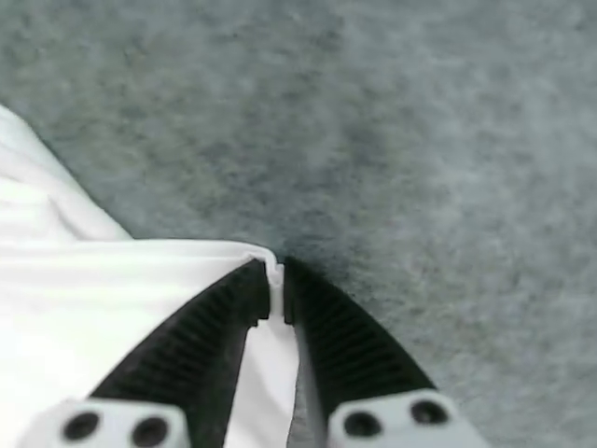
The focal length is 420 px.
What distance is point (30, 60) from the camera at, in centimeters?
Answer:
9.1 centimeters
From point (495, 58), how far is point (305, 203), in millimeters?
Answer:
48 millimeters
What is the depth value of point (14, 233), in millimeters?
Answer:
116 millimeters
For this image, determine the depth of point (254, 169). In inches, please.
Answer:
3.9 inches
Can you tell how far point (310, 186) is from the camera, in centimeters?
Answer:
9.8 centimeters
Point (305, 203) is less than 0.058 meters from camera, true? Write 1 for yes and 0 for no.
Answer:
0
